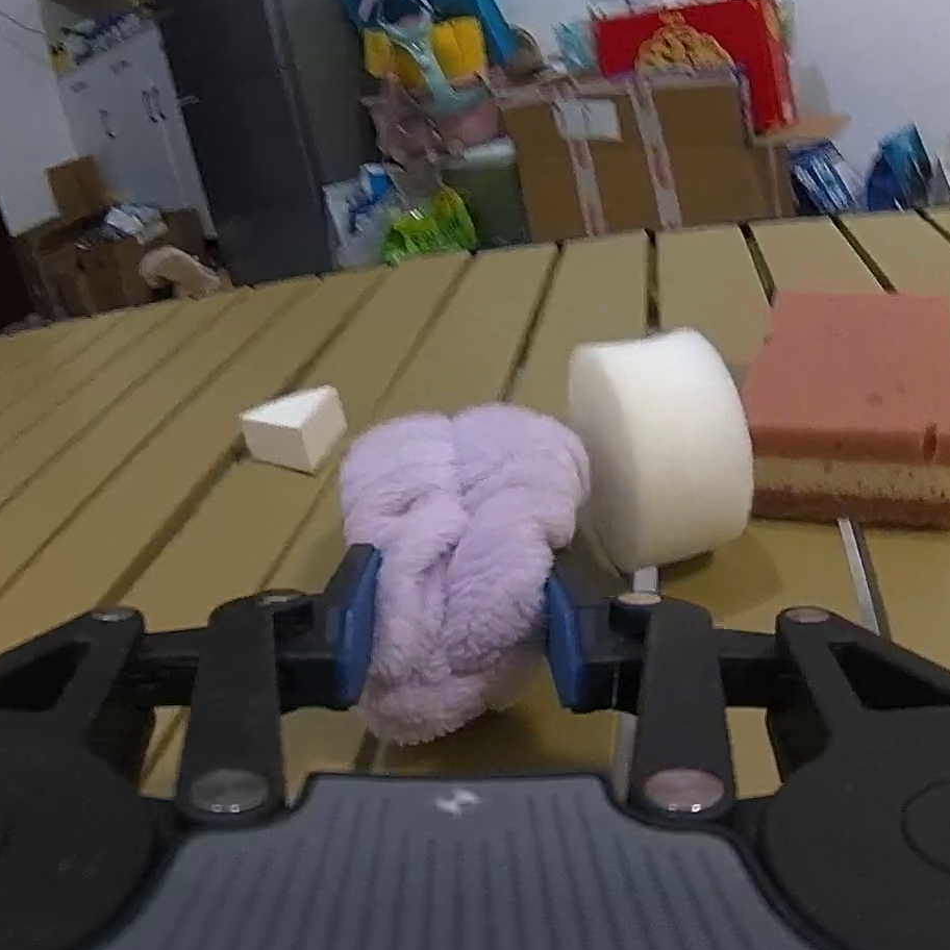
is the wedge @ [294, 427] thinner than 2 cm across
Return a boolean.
false

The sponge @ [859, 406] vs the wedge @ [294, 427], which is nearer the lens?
the sponge

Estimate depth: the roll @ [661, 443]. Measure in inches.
approximately 6.9 in

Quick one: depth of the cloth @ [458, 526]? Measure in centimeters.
approximately 13.1 cm

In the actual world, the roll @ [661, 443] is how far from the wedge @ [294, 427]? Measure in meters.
approximately 0.170 m

